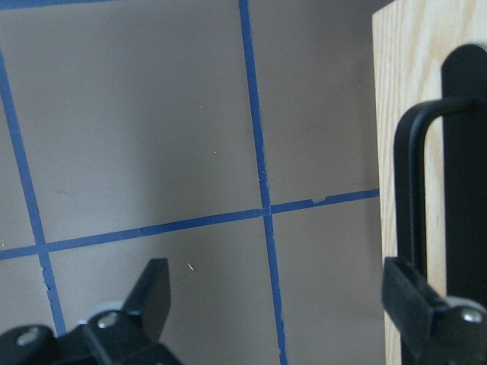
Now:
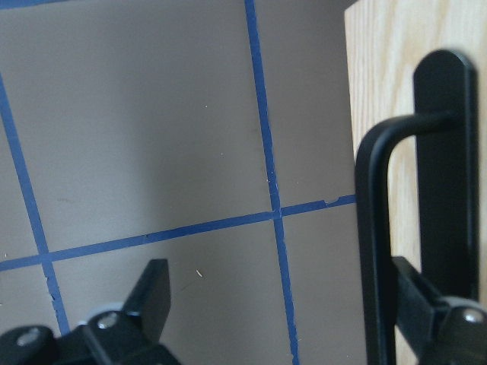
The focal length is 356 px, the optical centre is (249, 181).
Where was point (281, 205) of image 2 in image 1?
[271, 203]
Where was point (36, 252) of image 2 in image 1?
[33, 243]
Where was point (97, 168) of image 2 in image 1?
[95, 163]
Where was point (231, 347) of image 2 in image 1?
[220, 341]
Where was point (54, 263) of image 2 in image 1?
[50, 254]
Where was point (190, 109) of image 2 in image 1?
[186, 109]
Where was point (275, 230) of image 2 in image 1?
[265, 227]
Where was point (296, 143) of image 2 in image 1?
[286, 143]
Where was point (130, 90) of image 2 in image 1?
[129, 89]
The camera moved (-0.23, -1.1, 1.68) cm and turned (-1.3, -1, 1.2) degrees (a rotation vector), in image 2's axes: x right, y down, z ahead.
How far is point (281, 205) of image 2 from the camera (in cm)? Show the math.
In image 1: (271, 203)
Lens distortion: small
With the camera's turn undone = (271, 203) rotated by (1.3, 1, -1.2) degrees = (278, 194)
Shift in y = 194 - 205 = -11 px
Pixels from centre = 194 - 181 = 13 px
Depth = (focal length * move down - pixels from centre * move ahead) / shift = (356 * (-1.1) - 13 * 1.68) / (-11) = (-391.6 - 21.84) / (-11) = -413.44 / (-11) = 37.6 cm
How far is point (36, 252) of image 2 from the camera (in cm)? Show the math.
In image 1: (33, 243)
Lens distortion: small
With the camera's turn undone = (33, 243) rotated by (1.3, 1, -1.2) degrees = (43, 238)
Shift in y = 238 - 252 = -14 px
Pixels from centre = 238 - 181 = 57 px
Depth = (focal length * move down - pixels from centre * move ahead) / shift = (356 * (-1.1) - 57 * 1.68) / (-14) = (-391.6 - 95.76) / (-14) = -487.36 / (-14) = 34.8 cm
